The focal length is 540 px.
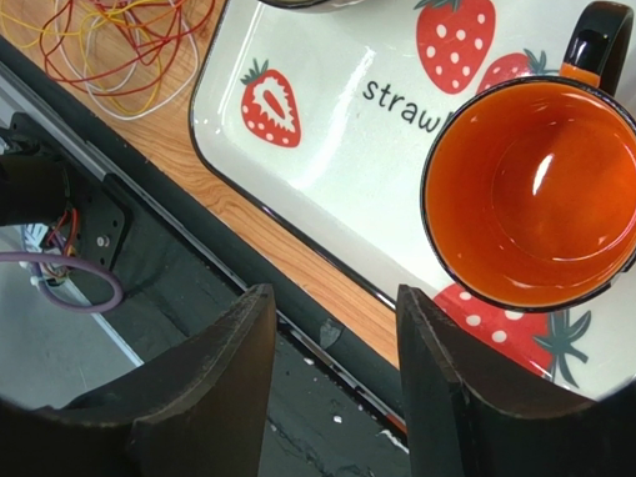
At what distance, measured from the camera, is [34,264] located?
556 millimetres

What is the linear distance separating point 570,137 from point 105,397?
0.254m

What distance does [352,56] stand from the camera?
33.4cm

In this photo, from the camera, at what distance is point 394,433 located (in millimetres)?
348

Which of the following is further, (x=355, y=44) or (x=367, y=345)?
(x=367, y=345)

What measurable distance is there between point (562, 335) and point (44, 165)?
0.441 m

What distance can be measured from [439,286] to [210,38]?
25.0 cm

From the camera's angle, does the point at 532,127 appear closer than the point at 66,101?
Yes

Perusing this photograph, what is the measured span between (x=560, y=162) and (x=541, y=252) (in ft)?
0.153

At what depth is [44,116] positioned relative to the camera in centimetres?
53.7

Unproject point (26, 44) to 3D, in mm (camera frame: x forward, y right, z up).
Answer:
(542, -291, 195)

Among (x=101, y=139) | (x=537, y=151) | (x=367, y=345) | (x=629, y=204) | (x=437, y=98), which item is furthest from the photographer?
(x=101, y=139)

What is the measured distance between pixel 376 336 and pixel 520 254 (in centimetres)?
11.4

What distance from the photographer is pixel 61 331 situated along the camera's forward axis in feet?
1.792

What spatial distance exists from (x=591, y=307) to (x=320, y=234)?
16.7 cm

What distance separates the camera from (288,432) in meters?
0.394

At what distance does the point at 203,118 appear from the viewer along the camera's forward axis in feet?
1.296

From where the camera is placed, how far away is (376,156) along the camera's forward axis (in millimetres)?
332

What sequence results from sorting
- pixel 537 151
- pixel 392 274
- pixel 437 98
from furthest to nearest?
pixel 392 274 → pixel 437 98 → pixel 537 151

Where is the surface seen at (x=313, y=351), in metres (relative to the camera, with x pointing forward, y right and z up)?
(0.398, -0.003, -0.083)

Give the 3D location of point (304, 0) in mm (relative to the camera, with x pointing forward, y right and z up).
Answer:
(277, -7, 123)

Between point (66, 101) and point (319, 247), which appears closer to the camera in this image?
point (319, 247)

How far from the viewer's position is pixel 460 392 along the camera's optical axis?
7.3 cm
